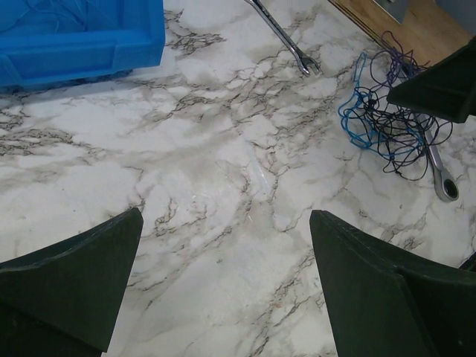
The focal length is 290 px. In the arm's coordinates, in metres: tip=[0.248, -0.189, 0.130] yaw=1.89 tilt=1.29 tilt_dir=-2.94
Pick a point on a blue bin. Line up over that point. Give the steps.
Blue bin: at (53, 40)
Going straight down, the gripper lands at: (180, 251)
Error right in the image ~ -0.114 m
Error up in the image ~ 0.130 m
Image right, in the arm's axes = (cos(yaw), sin(yaw)) = (cos(1.89), sin(1.89)) = (-0.314, 0.949)
Image up, in the arm's axes = (-sin(yaw), cos(yaw)) = (-0.949, -0.314)
Move = error right * image right + error up * image up = -0.114 * (-0.314, 0.949) + 0.130 * (-0.949, -0.314) = (-0.088, -0.149) m
Goal = tip + move = (0.248, -0.189) + (-0.088, -0.149) = (0.160, -0.338) m
Length of the move = sqrt((-0.088)**2 + (-0.149)**2) = 0.173 m
Lined up already (within 0.02 m)? 0.173 >= 0.02, so no
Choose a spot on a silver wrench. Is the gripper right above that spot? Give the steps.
Silver wrench: at (306, 62)
Going straight down, the gripper lands at: (180, 251)
Error right in the image ~ 0.144 m
Error up in the image ~ 0.251 m
Image right, in the arm's axes = (cos(yaw), sin(yaw)) = (cos(1.89), sin(1.89)) = (-0.314, 0.949)
Image up, in the arm's axes = (-sin(yaw), cos(yaw)) = (-0.949, -0.314)
Move = error right * image right + error up * image up = 0.144 * (-0.314, 0.949) + 0.251 * (-0.949, -0.314) = (-0.283, 0.058) m
Goal = tip + move = (0.248, -0.189) + (-0.283, 0.058) = (-0.035, -0.131) m
Length of the move = sqrt((-0.283)**2 + 0.058**2) = 0.289 m
Lined up (within 0.02 m)? 0.289 >= 0.02, so no
